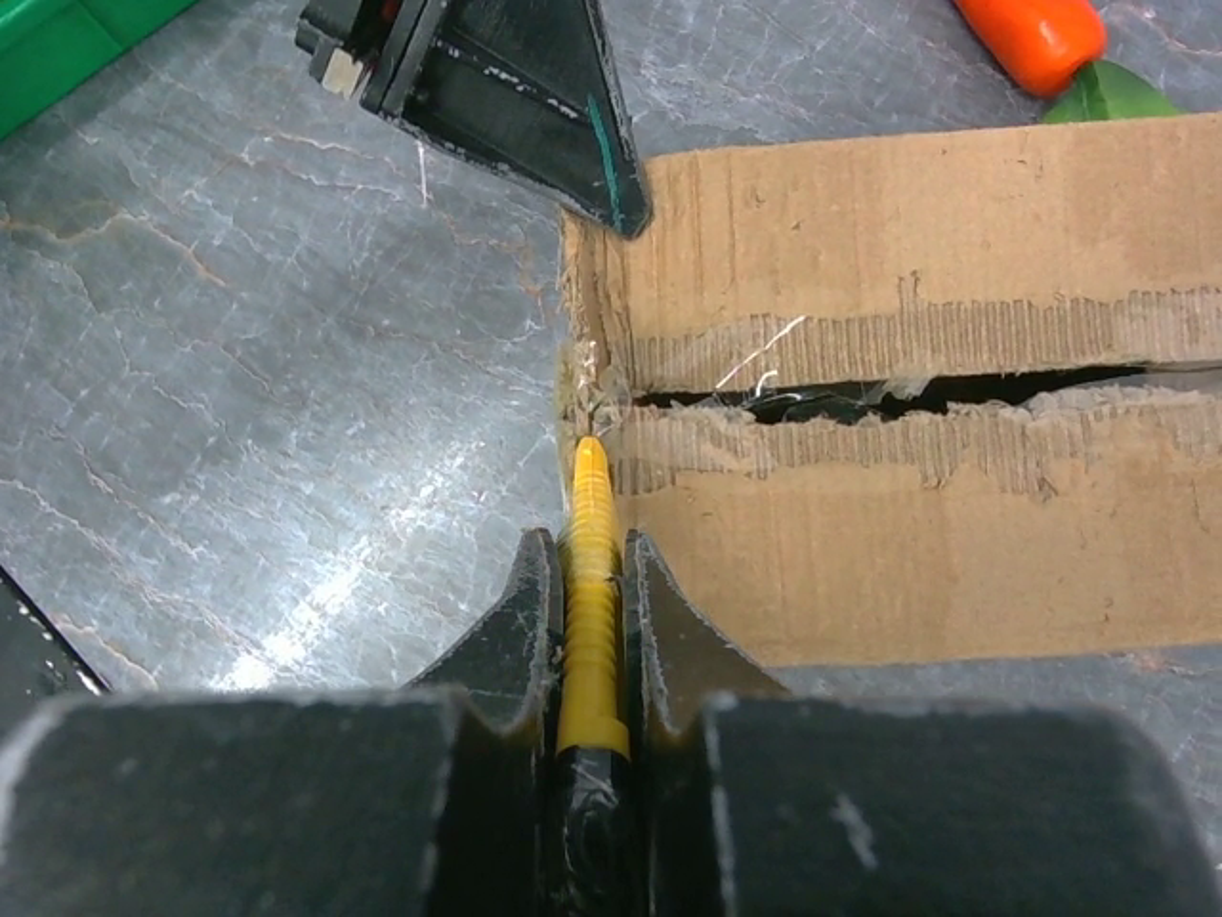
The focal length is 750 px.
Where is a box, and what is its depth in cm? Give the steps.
Location: (1051, 524)
Edge pixels: (887, 138), (923, 659)
Size in the image = sqrt((923 - 887)^2 + (659 - 138)^2) = 522 px
Actual size ≈ 15.1 cm
Depth = focal length * actual size / size in the image = 750 * 15.1 / 522 = 21.7 cm
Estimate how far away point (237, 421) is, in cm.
39.3
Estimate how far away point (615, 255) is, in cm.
22.9
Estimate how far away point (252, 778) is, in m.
0.032
